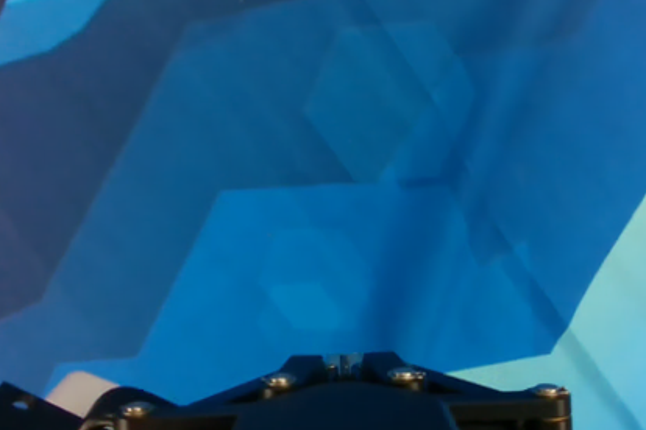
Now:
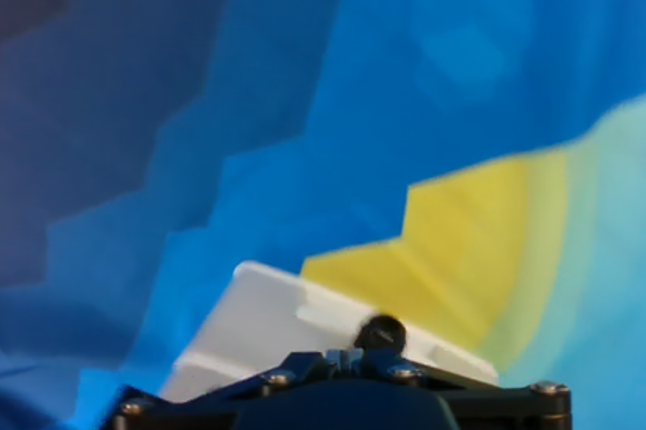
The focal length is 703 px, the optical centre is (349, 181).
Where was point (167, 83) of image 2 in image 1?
[7, 285]
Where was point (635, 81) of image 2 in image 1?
[457, 354]
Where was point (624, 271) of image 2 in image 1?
out of view
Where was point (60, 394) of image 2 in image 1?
out of view
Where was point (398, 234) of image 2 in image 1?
out of view
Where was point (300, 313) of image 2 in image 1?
out of view
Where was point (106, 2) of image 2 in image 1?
out of view
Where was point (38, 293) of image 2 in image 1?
out of view
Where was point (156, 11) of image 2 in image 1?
[7, 217]
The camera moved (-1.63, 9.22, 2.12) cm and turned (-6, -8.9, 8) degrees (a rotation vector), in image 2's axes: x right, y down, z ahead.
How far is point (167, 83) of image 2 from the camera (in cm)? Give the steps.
Same point in image 1: (7, 285)
Lens distortion: small
Corrected for the turn = (7, 285) rotated by (6, 8.9, -8) degrees = (148, 243)
Disparity in y = 243 - 83 = 160 px
Pixels from centre = 243 - 181 = 62 px
Depth = (focal length · move down - pixels from centre · move ahead) / disparity = (703 · 9.22 - 62 · 2.12) / 160 = (6481.66 - 131.44) / 160 = 6350.22 / 160 = 39.7 cm
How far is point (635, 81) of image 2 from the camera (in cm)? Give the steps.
Same point in image 1: (457, 354)
Lens distortion: small
Corrected for the turn = (457, 354) rotated by (6, 8.9, -8) degrees = (588, 258)
Disparity in y = 258 - 81 = 177 px
Pixels from centre = 258 - 181 = 77 px
Depth = (focal length · move down - pixels from centre · move ahead) / disparity = (703 · 9.22 - 77 · 2.12) / 177 = (6481.66 - 163.24) / 177 = 6318.42 / 177 = 35.7 cm
